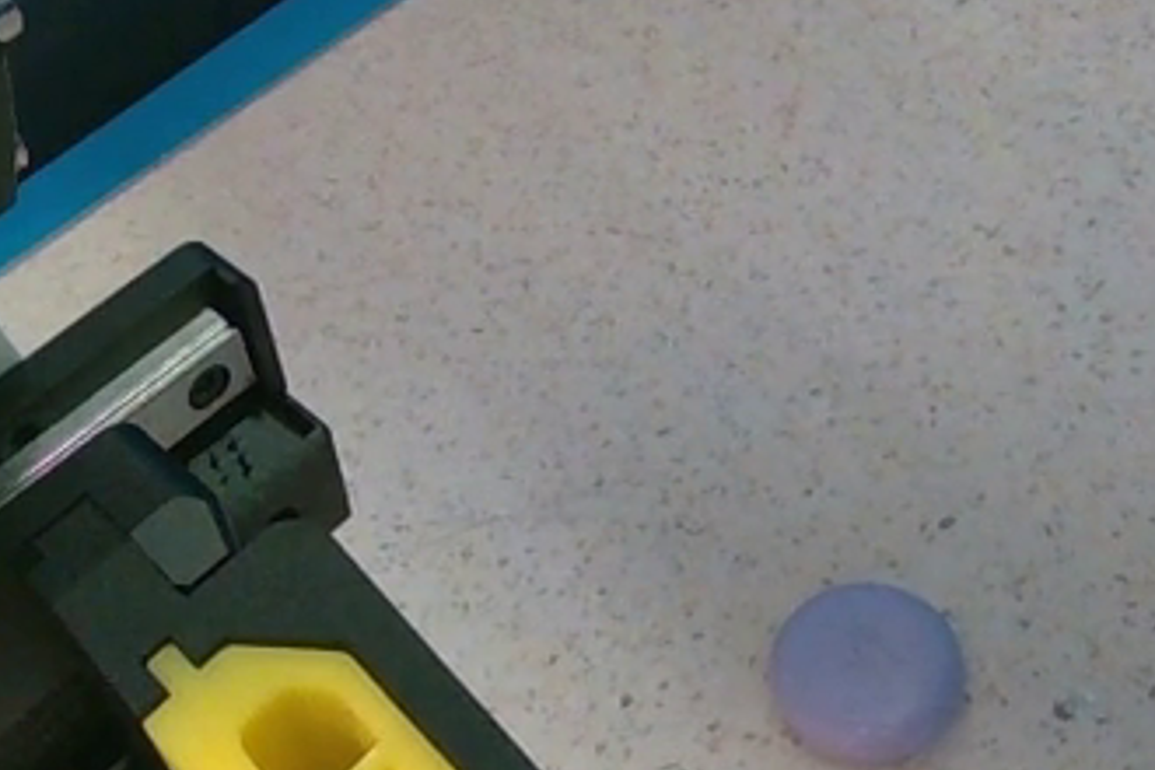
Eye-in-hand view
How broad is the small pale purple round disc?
48 mm

